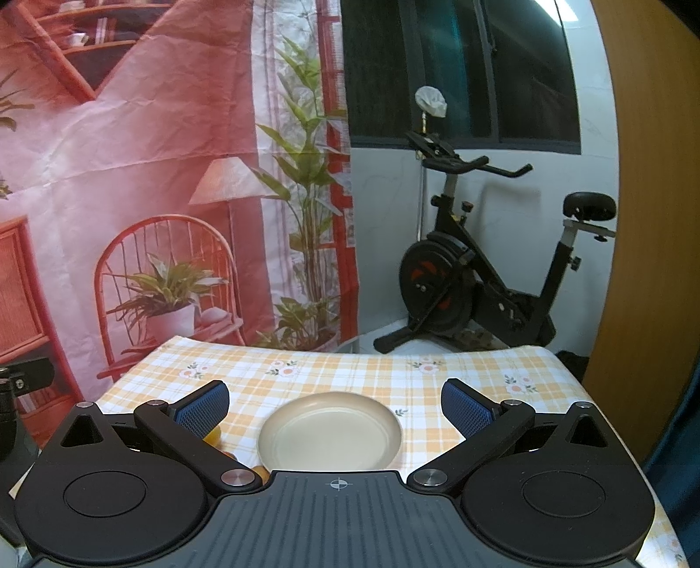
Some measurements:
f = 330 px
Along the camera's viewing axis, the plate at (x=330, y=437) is four hundred forty millimetres out.
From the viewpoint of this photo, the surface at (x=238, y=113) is seven hundred seventy-three millimetres away.
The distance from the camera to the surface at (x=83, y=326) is six hundred twenty-two millimetres.
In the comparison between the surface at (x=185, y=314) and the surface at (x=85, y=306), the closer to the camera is the surface at (x=85, y=306).
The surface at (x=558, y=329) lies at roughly one thousand two hundred forty-two millimetres from the camera.
